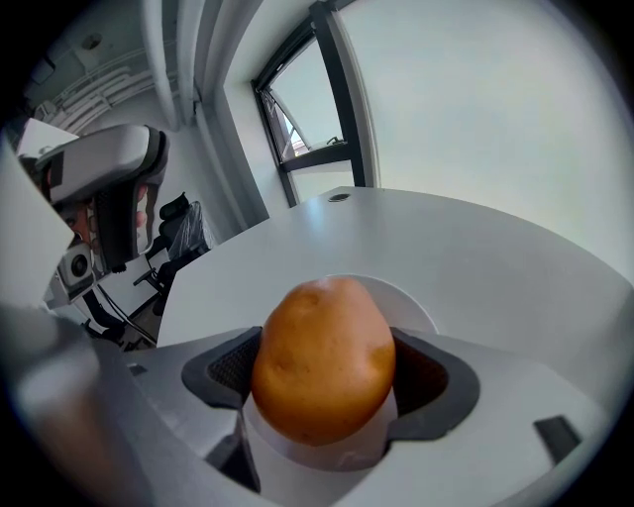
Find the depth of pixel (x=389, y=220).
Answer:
About 9.9 in.
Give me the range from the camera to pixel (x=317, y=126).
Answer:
About 37.9 in.
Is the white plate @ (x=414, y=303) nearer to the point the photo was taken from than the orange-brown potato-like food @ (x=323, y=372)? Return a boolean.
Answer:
False
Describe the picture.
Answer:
A wide-angle wrist camera view shows a gripper's dark jaws around an orange-brown, potato-like item above a white plate on a white table, with a window and an office chair beyond.
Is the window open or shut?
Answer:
The dark-framed window looks tilted open.
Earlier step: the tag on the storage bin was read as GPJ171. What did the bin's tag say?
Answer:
GPJ171
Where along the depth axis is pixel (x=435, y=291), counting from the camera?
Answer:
About 4.7 in.
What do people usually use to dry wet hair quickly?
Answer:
A hair dryer
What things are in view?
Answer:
In view are a rounded orange-brown food item, a white plate, gripper jaws, a white table, a window, an office chair and some robotic equipment.
